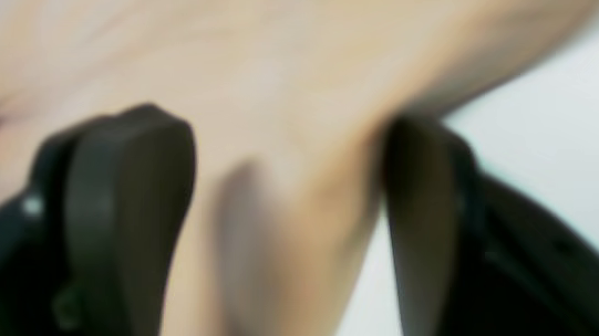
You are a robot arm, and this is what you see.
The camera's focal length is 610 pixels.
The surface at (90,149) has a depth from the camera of 8.4 centimeters.
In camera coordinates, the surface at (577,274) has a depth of 7.3 centimeters.
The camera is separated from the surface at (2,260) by 7.5 centimeters.
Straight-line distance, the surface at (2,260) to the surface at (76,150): 1.8 centimeters.
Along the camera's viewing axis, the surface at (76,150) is 8.4 centimeters out.
